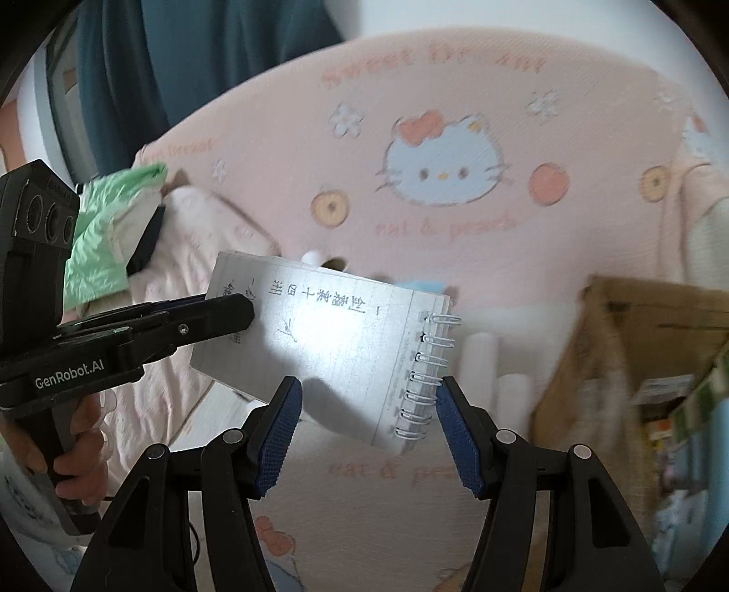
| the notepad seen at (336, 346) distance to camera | 0.128 metres |
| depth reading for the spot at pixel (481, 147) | 0.331 metres |
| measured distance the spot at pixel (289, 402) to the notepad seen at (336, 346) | 0.038 metres |
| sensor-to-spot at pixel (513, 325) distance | 0.342 metres |
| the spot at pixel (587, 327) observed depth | 0.132 metres |
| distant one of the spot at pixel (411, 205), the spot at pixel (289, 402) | the spot at pixel (411, 205) |
